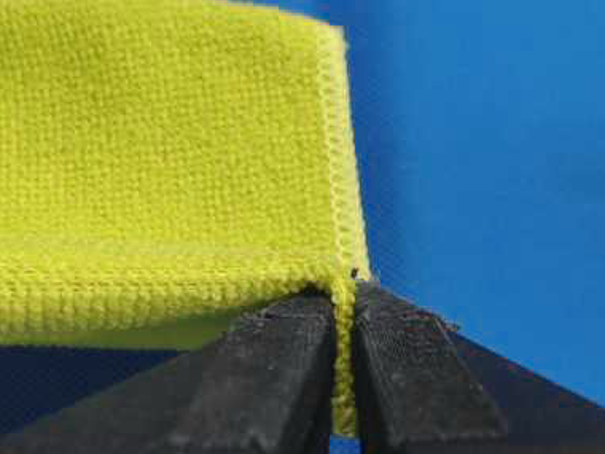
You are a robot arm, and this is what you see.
distance from camera to the spot at pixel (589, 8) ... 268mm.
the spot at pixel (513, 424)-to-spot at pixel (530, 266) depth gap ... 159mm.
depth at the spot at pixel (366, 101) ... 254mm.
